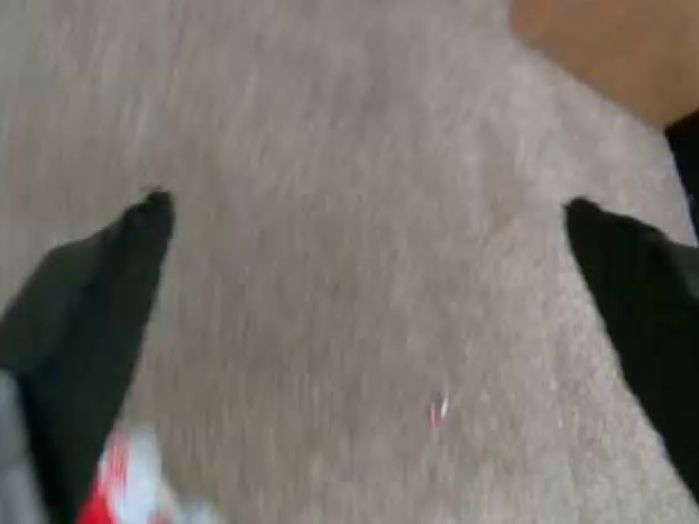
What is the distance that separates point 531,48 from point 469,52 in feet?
0.352

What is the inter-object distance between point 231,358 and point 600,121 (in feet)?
1.583

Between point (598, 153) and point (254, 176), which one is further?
point (598, 153)

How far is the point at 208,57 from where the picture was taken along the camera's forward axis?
0.899ft

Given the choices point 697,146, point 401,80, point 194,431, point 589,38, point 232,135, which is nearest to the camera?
point 194,431

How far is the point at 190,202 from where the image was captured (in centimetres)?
24.8

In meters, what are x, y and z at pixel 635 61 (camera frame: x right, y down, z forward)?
(0.293, -0.155, 0.565)

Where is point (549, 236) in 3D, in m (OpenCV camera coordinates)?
(0.161, -0.016, 0.450)

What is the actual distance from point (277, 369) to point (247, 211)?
59 mm

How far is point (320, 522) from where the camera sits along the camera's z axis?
0.823 feet

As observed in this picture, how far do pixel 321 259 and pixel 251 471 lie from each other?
0.299 ft

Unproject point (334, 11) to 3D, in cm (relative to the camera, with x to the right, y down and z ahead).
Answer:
(-1.0, -12.1, 34.8)

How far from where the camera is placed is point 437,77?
1.329 ft

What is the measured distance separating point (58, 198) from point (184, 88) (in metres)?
0.075

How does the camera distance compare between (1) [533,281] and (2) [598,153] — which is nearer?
(1) [533,281]

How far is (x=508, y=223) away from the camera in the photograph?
16.34 inches

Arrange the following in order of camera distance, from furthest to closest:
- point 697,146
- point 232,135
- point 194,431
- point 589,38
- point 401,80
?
1. point 697,146
2. point 589,38
3. point 401,80
4. point 232,135
5. point 194,431

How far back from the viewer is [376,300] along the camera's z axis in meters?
0.308

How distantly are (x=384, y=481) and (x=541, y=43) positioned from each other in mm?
372

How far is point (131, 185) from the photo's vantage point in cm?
23.2

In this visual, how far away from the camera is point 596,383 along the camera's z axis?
17.19 inches

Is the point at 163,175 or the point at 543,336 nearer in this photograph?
the point at 163,175

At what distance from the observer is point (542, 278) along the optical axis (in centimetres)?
42.5
